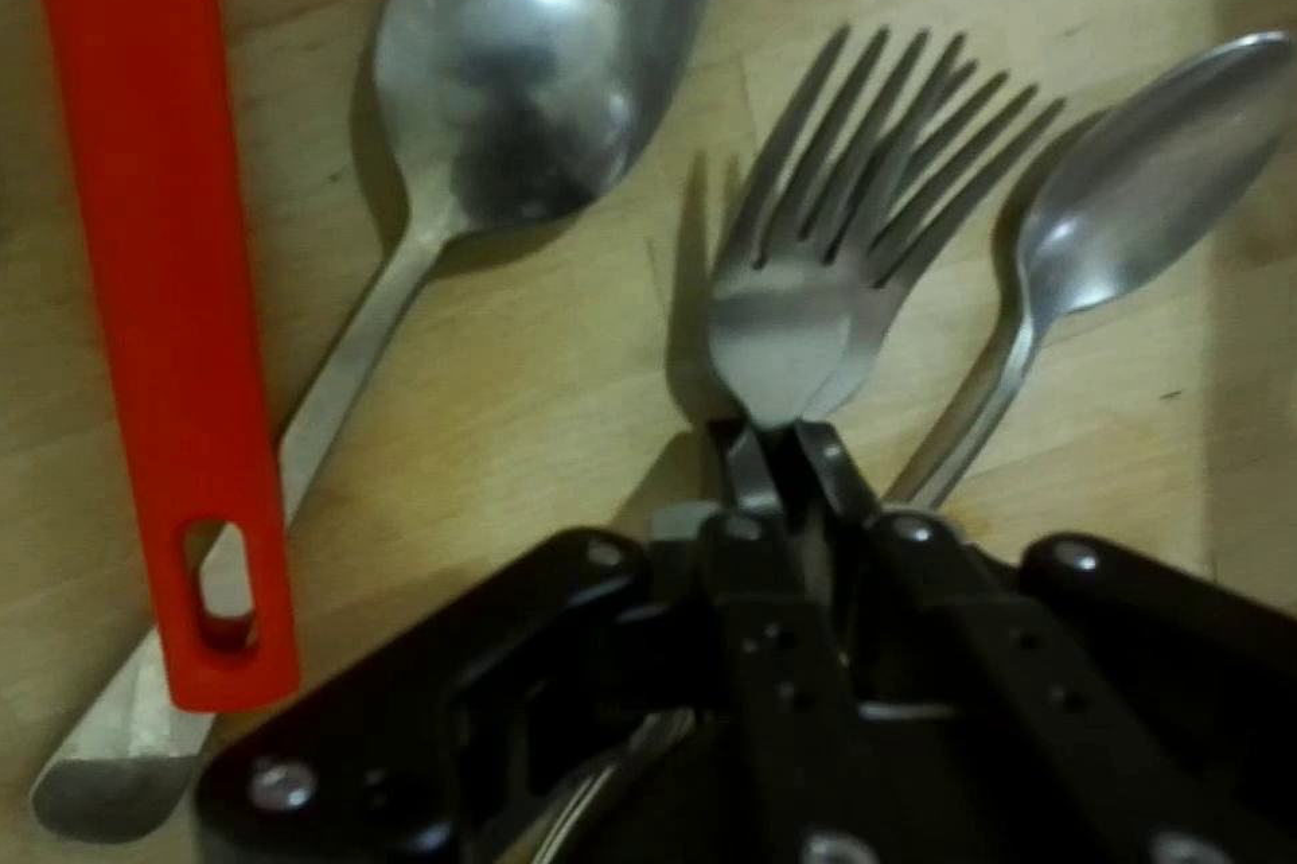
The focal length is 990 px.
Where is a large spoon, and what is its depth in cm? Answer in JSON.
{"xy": [538, 43], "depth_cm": 13.4}
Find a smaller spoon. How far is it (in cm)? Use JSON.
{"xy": [1159, 190], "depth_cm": 16.3}
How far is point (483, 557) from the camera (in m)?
0.18
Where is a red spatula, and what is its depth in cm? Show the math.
Position in the image: (160, 233)
Endpoints: (98, 309), (252, 284)
Apparent size = √((252 - 98)² + (309 - 284)²) = 156 px
True size ≈ 2.0 cm
Depth = focal length · true size / apparent size = 990 · 2.0 / 156 = 12.7 cm
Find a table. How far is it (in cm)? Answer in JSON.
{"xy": [471, 432], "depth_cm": 16.5}
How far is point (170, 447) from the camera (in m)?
0.14
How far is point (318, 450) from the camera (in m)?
0.15
